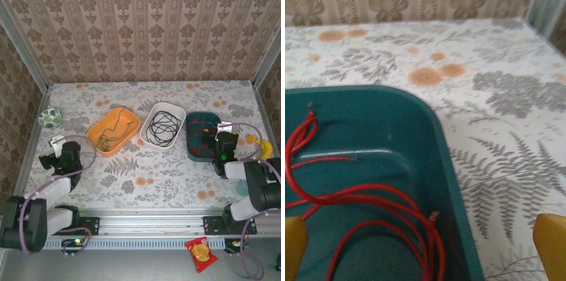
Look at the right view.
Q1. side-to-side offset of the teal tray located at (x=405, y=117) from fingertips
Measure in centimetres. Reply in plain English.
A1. Measured sideways from the fingers, the position of the teal tray located at (x=405, y=117) is 1.0 cm to the left.

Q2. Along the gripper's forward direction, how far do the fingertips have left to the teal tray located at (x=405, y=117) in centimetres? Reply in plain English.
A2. Moving straight along its axis, the tool tip reaches the level of the teal tray located at (x=405, y=117) after 9.3 cm.

